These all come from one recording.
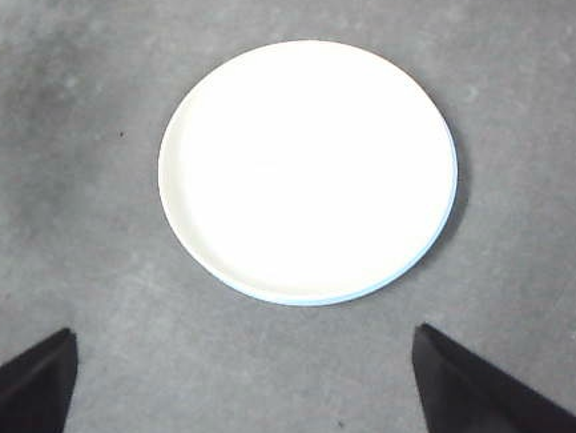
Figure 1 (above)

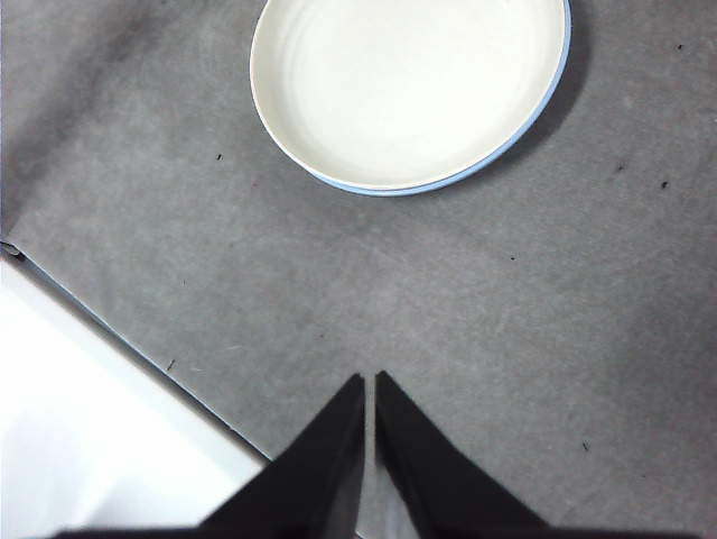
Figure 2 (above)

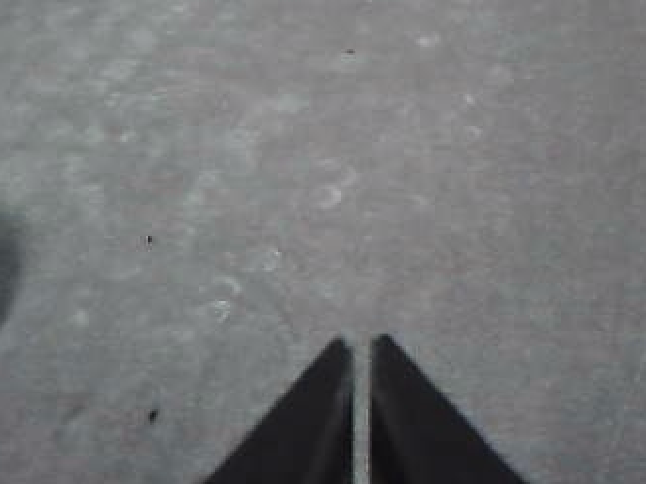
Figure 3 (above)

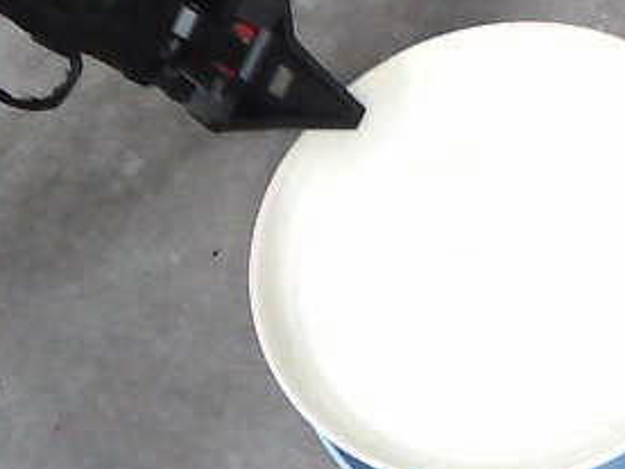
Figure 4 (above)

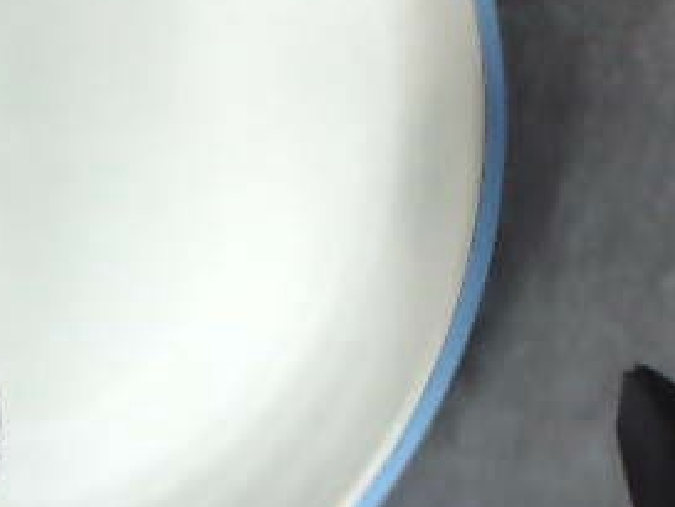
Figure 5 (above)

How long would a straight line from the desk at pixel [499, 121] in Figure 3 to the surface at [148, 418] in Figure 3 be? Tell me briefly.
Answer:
It's about 7.9 inches.
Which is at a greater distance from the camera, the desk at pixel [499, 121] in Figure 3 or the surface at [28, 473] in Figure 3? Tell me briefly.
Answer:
the desk at pixel [499, 121] in Figure 3
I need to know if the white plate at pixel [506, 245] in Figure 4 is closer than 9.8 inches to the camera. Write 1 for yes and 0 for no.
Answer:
0
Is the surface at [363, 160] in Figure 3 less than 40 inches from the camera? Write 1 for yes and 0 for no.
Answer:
1
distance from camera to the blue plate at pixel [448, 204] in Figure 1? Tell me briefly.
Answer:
I'd say 15.8 inches.
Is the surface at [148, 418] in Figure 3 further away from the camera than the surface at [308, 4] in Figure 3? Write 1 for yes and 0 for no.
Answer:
0
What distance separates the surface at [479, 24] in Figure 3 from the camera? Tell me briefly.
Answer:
Estimated at 18.2 inches.
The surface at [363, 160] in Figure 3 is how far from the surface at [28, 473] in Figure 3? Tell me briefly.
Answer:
Around 7.0 inches.
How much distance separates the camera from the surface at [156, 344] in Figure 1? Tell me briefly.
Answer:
Looks like 16.1 inches.
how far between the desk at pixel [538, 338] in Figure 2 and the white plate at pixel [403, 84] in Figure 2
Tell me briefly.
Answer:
My estimate is 7.5 inches.
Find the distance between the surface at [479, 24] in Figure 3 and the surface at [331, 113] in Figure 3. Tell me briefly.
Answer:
I get 4.4 inches.
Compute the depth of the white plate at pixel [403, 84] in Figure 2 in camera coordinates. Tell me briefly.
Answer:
13.6 inches.
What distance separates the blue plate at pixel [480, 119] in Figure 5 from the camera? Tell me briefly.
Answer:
That's 7.3 inches.
